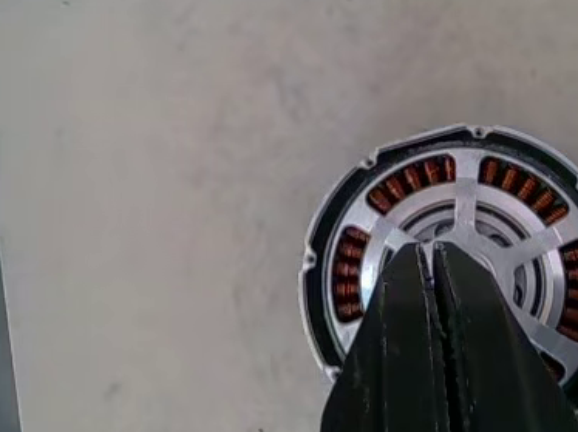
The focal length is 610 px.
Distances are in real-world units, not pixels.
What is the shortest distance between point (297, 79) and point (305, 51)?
0.038 ft

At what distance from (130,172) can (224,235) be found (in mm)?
46

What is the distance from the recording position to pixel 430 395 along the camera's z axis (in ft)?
0.220

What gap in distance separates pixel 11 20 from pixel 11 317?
0.123 m

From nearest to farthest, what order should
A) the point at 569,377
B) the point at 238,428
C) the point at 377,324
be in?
the point at 377,324
the point at 569,377
the point at 238,428

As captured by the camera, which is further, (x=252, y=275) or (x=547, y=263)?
(x=252, y=275)

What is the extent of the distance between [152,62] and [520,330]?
0.207 metres

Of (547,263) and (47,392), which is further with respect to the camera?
(47,392)

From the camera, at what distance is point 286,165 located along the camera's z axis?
0.228 m

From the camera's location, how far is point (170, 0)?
0.818ft

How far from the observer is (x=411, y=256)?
88mm

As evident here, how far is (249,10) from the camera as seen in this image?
24.1 centimetres

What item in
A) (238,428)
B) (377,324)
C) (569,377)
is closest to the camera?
(377,324)

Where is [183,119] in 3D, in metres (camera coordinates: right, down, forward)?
(-0.040, -0.038, 0.240)

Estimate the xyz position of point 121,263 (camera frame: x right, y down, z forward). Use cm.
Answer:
(-6.1, 1.7, 23.5)

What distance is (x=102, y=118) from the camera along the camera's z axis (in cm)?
24.7

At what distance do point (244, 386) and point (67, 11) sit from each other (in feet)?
0.553

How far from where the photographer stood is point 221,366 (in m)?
0.219

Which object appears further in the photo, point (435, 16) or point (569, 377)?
point (435, 16)

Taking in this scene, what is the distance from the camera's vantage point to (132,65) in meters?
0.249

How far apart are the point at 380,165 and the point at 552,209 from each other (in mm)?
43

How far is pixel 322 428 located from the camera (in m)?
0.068

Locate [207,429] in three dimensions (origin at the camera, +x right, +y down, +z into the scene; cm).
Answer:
(-2.7, 7.2, 21.6)
